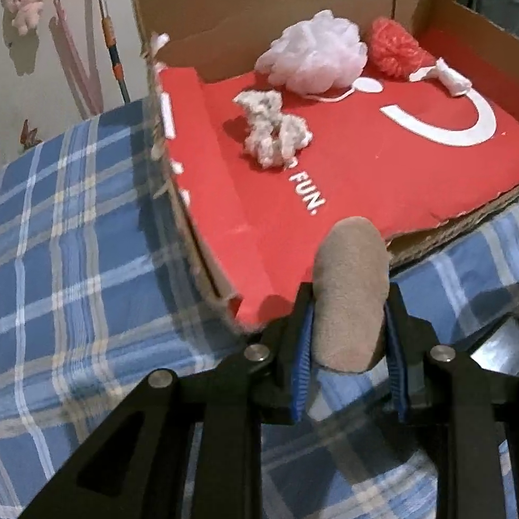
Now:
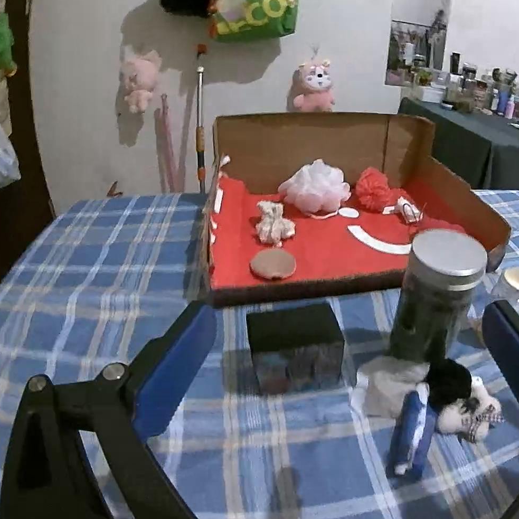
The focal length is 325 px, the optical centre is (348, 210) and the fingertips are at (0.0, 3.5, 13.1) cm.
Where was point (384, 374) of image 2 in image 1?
out of view
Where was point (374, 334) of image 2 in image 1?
[502, 294]
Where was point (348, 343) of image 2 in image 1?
[479, 321]
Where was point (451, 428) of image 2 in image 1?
out of view
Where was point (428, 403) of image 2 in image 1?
out of view
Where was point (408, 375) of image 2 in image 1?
out of view
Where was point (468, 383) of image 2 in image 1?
out of view
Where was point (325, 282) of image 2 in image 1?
[430, 237]
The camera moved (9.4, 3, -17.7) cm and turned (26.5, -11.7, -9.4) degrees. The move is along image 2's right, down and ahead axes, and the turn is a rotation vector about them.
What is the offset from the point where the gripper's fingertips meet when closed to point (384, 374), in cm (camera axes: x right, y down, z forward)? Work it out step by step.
In image 1: out of view, so can't triangulate
Depth ≈ 24.3 cm
Right of the camera ≈ 3.0 cm
Down from the camera ≈ 13.5 cm
From the fingertips = (right, down, depth) − fingertips = (3.0, 13.5, 24.3) − (0.0, 3.5, 13.1) = (3.0, 10.0, 11.2) cm
Between the fingers? no
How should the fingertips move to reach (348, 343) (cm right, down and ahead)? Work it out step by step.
In image 1: (479, 321)
Lens distortion: noticeable, but triangulation still works here
With the camera's turn undone = (479, 321) rotated by (-26.5, 11.7, 9.4) degrees = (592, 620)
Shift in y = 620 − 343 = 277 px
Pixels from centre = 620 − 210 = 410 px
Depth = (focal length × move down − pixels from centre × move ahead) ÷ shift = (325 × 3 − 410 × (-17.7)) ÷ 277 = (975 − (-7257)) ÷ 277 = 8232 ÷ 277 = 29.7 cm
Right of the camera ≈ 0.1 cm
Down from the camera ≈ 12.9 cm
From the fingertips = (right, down, depth) − fingertips = (0.1, 12.9, 29.7) − (0.0, 3.5, 13.1) = (0.1, 9.4, 16.6) cm
Between the fingers? no
